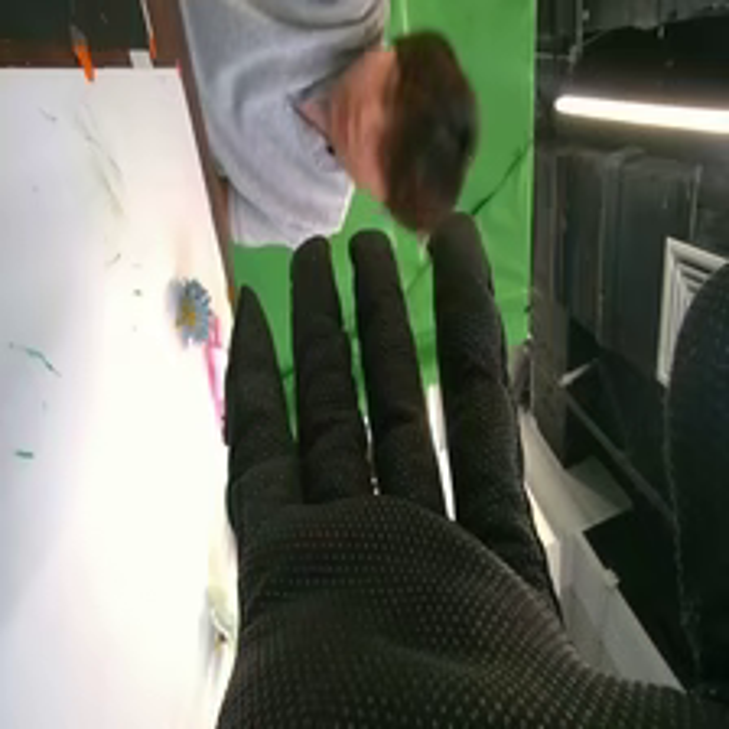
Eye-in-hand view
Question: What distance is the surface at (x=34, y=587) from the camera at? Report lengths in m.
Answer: 0.15

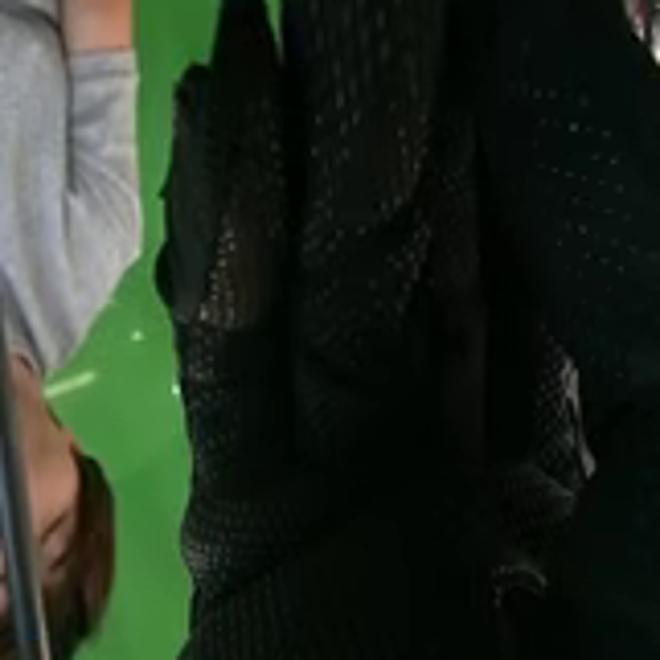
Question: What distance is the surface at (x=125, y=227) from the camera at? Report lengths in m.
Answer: 0.73

